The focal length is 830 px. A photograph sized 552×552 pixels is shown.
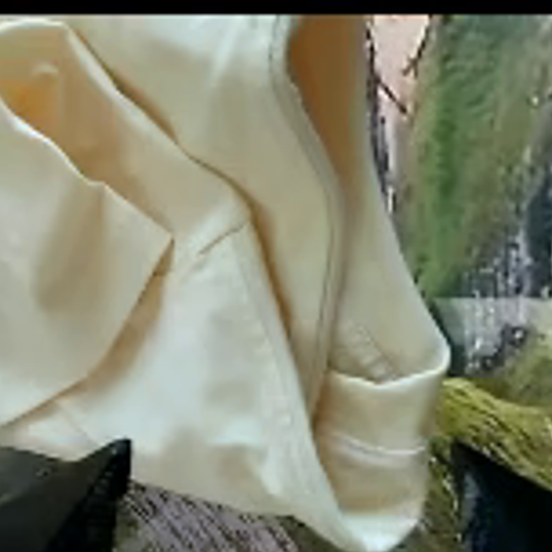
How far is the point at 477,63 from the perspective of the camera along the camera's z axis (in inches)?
9.50

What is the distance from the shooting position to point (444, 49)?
24.5 cm

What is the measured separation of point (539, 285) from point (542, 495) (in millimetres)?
125

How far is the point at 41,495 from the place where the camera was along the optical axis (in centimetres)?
13.2

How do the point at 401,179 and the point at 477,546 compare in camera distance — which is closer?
the point at 477,546

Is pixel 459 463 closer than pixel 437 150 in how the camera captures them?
Yes

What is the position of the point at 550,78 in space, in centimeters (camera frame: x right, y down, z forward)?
(7.4, -5.3, 23.2)

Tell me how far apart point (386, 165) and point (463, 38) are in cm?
4.4

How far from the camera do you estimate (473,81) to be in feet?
0.799

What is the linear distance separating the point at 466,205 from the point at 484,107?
2.9 centimetres

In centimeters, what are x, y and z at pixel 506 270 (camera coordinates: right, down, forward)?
(7.0, -0.2, 25.6)

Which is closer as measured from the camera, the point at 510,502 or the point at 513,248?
the point at 510,502

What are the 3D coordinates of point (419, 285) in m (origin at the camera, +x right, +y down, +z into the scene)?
(0.047, 0.003, 0.275)

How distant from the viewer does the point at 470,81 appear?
0.244m

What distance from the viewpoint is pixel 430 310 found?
0.275 m

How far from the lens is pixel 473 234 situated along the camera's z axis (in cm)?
25.8

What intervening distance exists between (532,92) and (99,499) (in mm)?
163

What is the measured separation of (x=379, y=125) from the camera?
26.3cm

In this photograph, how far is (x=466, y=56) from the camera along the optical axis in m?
0.242
